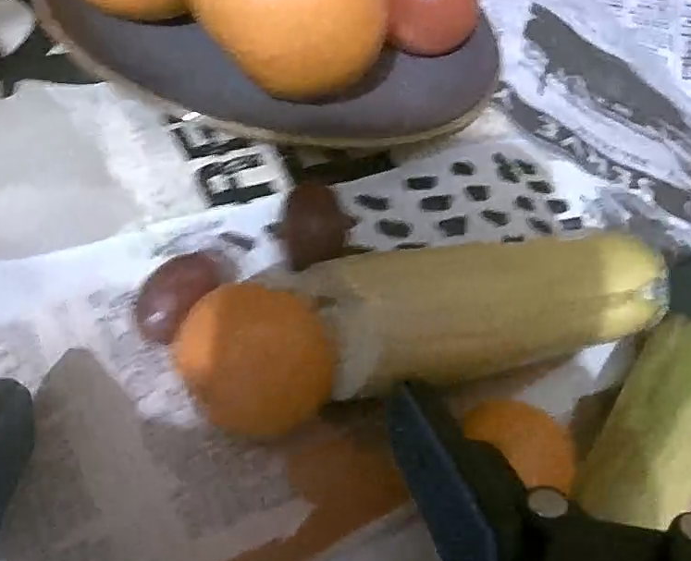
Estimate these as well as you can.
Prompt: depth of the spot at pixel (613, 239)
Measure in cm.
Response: Around 15.8 cm.

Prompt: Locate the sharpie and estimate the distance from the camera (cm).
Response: I can't tell, because I don't see any sharpie.

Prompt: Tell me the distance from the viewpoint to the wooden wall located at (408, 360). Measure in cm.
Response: This image doesn't seem to have a wooden wall in it.

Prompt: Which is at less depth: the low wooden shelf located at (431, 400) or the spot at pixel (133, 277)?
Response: I can't see the low wooden shelf here.

